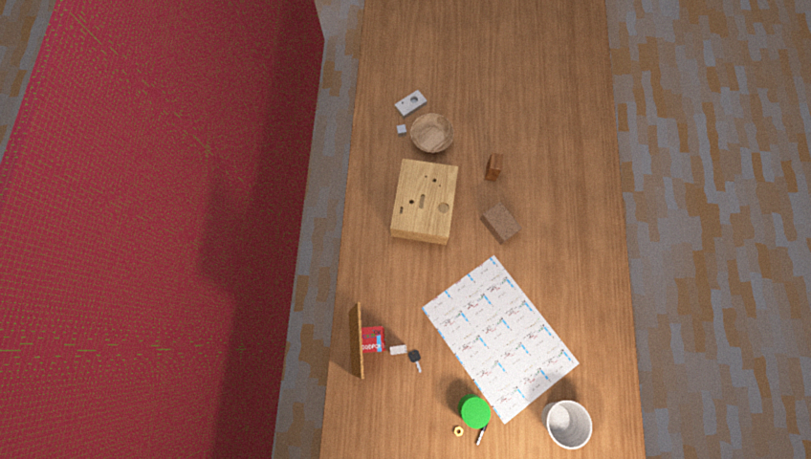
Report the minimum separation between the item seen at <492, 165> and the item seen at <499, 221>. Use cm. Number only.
6.6
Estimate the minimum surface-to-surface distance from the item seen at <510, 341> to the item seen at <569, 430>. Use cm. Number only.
2.3
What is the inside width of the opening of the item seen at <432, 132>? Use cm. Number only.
10.3
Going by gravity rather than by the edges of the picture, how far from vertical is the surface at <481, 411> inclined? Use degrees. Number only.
90
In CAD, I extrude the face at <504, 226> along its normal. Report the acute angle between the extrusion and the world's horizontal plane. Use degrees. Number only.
90
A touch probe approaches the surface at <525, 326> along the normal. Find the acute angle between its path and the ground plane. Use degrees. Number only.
90
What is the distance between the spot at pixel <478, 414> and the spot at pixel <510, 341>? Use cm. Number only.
17.7
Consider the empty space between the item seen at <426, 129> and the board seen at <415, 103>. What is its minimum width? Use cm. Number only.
3.8
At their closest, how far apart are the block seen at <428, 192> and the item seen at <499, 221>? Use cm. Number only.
7.2
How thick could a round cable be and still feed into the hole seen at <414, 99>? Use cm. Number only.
2.0
